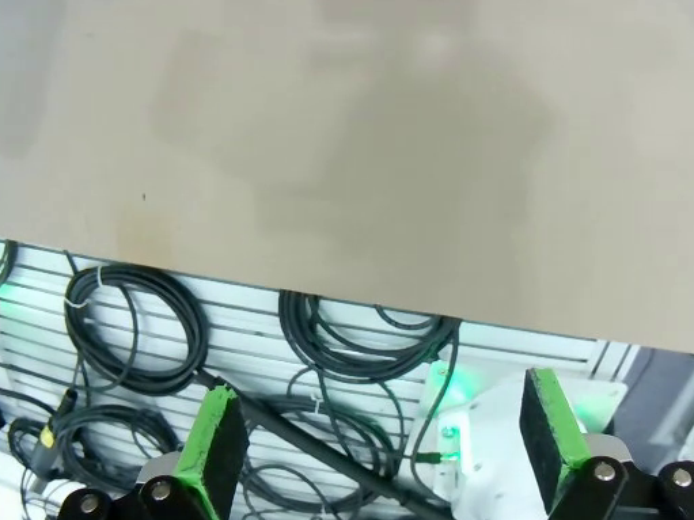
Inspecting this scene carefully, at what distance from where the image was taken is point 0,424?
655mm

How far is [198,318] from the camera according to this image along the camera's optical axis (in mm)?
516

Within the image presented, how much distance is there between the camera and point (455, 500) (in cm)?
53.1

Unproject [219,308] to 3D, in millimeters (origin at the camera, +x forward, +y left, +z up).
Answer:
(520, 138, -52)

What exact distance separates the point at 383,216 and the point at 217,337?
31.3cm

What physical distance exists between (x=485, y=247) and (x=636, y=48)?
0.156 meters

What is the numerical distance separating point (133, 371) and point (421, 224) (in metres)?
0.429

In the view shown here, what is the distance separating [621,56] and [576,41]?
0.029m

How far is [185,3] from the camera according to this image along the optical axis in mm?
249

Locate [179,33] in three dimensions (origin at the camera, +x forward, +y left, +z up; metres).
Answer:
(0.258, 0.099, 0.133)

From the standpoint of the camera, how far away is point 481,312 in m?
0.322

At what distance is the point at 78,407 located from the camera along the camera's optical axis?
1.930 ft

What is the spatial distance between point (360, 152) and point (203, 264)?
0.431 ft

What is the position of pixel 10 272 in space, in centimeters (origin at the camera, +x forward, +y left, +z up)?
(51.8, 42.3, -1.0)

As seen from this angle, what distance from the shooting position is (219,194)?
0.991 feet

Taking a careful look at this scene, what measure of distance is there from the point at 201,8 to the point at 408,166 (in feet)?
0.502

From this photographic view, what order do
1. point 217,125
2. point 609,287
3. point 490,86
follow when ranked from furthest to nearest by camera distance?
point 609,287 → point 217,125 → point 490,86

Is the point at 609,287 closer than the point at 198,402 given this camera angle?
Yes

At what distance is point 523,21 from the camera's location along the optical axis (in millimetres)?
236

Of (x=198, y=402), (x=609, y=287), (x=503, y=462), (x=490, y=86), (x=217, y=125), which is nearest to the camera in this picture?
(x=490, y=86)

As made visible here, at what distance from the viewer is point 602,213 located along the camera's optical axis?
11.03 inches

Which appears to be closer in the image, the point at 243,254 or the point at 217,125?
the point at 217,125

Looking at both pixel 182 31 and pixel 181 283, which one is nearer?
pixel 182 31
